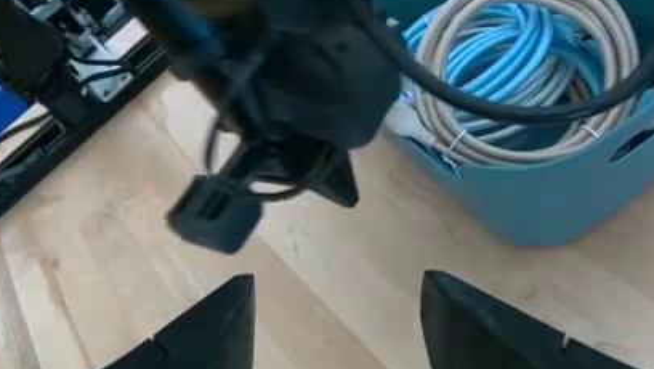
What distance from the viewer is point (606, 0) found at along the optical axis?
1.140 ft

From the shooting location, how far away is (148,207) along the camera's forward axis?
533 mm

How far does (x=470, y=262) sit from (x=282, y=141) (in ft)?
0.563

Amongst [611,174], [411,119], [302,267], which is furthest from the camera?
[302,267]

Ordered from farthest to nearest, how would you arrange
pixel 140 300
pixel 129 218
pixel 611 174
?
pixel 129 218 → pixel 140 300 → pixel 611 174

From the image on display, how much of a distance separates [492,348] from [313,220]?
1.211 ft

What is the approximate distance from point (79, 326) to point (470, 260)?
0.360m

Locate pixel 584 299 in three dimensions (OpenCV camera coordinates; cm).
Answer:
(15.9, 7.2, 33.0)

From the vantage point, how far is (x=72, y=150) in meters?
0.651

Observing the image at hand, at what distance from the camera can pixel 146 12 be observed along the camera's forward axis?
0.736ft

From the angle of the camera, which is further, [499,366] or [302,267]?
[302,267]

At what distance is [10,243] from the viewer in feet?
1.934

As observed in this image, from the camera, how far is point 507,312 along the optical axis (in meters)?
0.085

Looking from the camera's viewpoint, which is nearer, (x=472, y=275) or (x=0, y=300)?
(x=472, y=275)

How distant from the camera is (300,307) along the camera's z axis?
0.398 m

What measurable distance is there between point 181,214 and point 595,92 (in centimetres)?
29.3

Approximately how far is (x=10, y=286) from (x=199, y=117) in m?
0.283

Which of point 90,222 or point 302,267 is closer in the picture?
point 302,267

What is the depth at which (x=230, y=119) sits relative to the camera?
0.888 ft

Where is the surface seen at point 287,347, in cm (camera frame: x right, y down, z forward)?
(-3.0, 12.2, 38.2)

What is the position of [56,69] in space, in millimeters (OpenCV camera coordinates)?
(-327, -139, 605)

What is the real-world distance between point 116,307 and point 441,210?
307mm

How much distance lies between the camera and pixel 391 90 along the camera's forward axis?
0.256m
